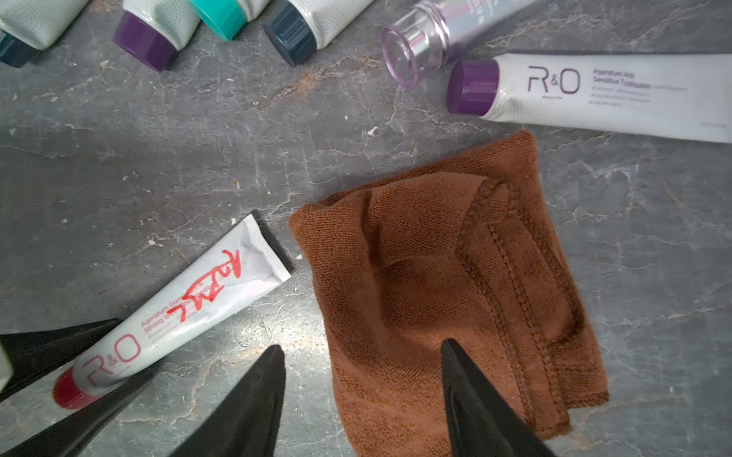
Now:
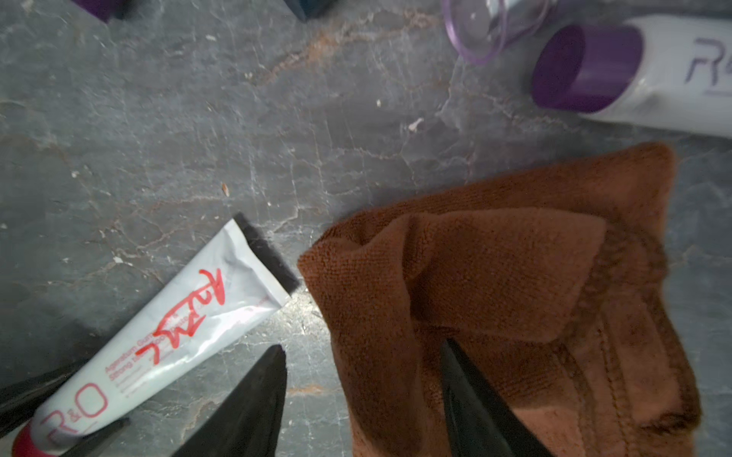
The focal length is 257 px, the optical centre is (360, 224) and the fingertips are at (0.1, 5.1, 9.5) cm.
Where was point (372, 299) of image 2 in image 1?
[337, 236]
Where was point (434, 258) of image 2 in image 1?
[383, 215]
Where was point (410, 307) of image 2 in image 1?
[368, 252]
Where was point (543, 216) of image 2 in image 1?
[445, 176]
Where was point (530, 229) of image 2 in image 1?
[437, 183]
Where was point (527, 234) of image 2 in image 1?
[435, 186]
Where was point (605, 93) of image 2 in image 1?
[483, 100]
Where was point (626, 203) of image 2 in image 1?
[511, 171]
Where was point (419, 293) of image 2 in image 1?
[375, 242]
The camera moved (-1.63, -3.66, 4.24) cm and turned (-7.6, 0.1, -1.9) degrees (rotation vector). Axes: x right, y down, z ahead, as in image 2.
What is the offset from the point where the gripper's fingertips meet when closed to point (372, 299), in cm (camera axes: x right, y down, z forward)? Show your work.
In image 1: (337, 236)
Lens distortion: small
Corrected for the turn = (337, 236) rotated by (7.6, -0.1, 1.9) degrees = (337, 201)
Parallax in y = 201 − 299 = -98 px
Pixels from centre = 201 − 224 = -23 px
Depth = (focal length × move down − pixels from centre × move ahead) / parallax = (257 × (-3.66) − (-23) × 4.24) / (-98) = (-940.62 − (-97.52)) / (-98) = -843.1 / (-98) = 8.6 cm
Right of the camera = (x − centre x) × depth / focal length = (372 − 360) × 8.6 / 257 = 0.4 cm
Down from the camera = (y − centre y) × depth / focal length = (299 − 224) × 8.6 / 257 = 2.5 cm
From the fingertips = (right, down, depth) − fingertips = (0.4, 2.5, 8.6) − (0.1, 5.1, 9.5) = (0.3, -2.6, -0.9) cm
Between the fingers? no
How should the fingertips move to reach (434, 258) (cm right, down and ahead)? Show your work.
In image 1: (383, 215)
Lens distortion: small
Corrected for the turn = (383, 215) rotated by (7.6, -0.1, 1.9) degrees = (384, 181)
Parallax in y = 181 − 258 = -77 px
Pixels from centre = 181 − 224 = -43 px
Depth = (focal length × move down − pixels from centre × move ahead) / parallax = (257 × (-3.66) − (-43) × 4.24) / (-77) = (-940.62 − (-182.32)) / (-77) = -758.3 / (-77) = 9.8 cm
Right of the camera = (x − centre x) × depth / focal length = (434 − 360) × 9.8 / 257 = 2.8 cm
Down from the camera = (y − centre y) × depth / focal length = (258 − 224) × 9.8 / 257 = 1.3 cm
From the fingertips = (right, down, depth) − fingertips = (2.8, 1.3, 9.8) − (0.1, 5.1, 9.5) = (2.7, -3.8, 0.3) cm
Between the fingers? no
